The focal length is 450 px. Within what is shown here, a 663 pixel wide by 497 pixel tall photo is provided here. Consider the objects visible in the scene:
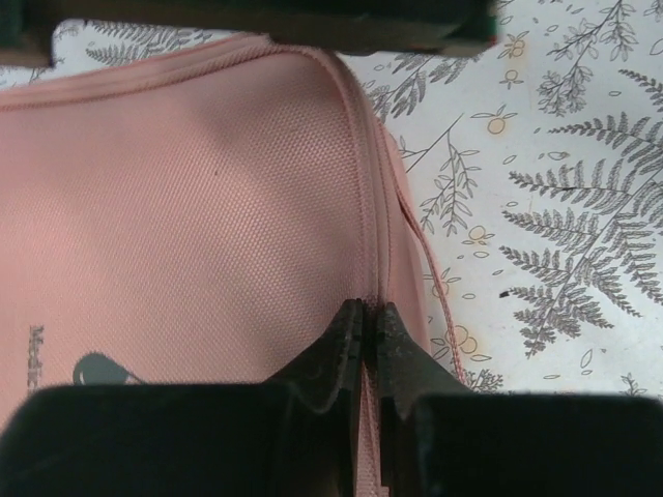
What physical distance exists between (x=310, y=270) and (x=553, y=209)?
0.130 metres

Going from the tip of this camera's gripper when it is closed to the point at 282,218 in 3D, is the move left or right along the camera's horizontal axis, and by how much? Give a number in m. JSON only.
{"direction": "left", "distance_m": 0.029}

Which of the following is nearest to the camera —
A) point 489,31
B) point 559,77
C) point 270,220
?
point 489,31

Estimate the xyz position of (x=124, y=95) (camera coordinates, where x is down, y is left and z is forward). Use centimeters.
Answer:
(-5.8, 7.8, 17.8)

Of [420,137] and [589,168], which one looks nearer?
[589,168]

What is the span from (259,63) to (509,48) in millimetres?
138

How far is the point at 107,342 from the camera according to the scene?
0.177 m

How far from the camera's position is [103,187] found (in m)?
0.177

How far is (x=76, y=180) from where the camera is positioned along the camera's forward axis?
0.181 metres

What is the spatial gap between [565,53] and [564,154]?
0.052m

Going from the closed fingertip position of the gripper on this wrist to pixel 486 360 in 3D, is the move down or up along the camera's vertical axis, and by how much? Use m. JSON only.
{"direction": "down", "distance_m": 0.035}

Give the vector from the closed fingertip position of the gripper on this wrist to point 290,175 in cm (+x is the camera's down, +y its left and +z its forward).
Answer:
(-4.5, 2.6, 0.4)

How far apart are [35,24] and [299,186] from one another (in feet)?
0.295

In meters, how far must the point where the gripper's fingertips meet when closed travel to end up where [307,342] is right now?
0.024

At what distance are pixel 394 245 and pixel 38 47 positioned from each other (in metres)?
0.103

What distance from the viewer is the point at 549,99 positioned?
0.213 meters

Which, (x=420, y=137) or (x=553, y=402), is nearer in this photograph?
(x=553, y=402)

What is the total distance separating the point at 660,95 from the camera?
195 millimetres

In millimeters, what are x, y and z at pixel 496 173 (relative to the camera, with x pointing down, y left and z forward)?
(-38, -84, 218)

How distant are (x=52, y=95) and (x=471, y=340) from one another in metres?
0.210

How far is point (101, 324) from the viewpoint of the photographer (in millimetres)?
178

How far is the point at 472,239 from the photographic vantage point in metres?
0.219

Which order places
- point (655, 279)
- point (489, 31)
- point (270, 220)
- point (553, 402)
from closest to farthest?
point (553, 402) < point (489, 31) < point (270, 220) < point (655, 279)

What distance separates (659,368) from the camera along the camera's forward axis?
0.602 feet

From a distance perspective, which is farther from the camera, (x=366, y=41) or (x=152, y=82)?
(x=152, y=82)

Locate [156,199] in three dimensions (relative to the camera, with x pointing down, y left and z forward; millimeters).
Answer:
(-18, 63, 169)

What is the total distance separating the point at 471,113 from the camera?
0.226 meters
